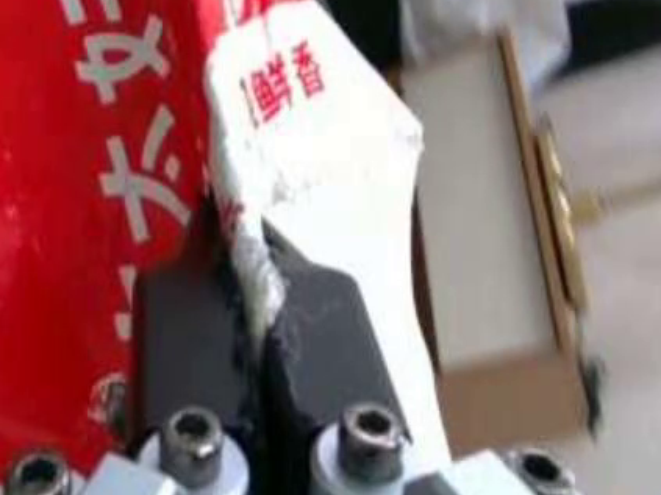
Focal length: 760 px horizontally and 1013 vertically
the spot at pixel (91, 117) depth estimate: 14.0 cm
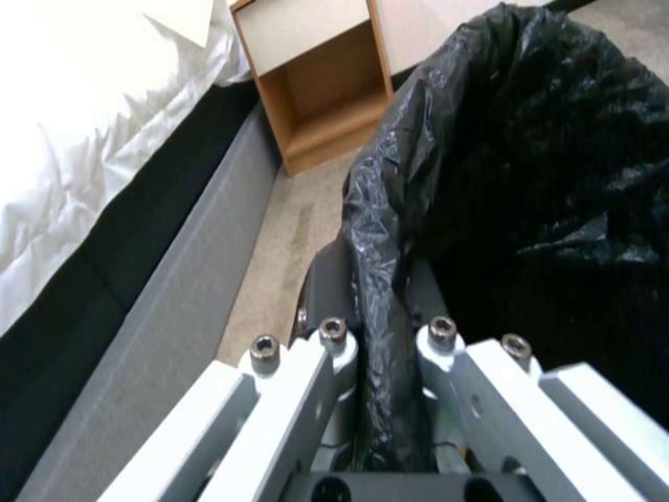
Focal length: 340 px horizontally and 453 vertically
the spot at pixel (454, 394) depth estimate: 8.7 cm
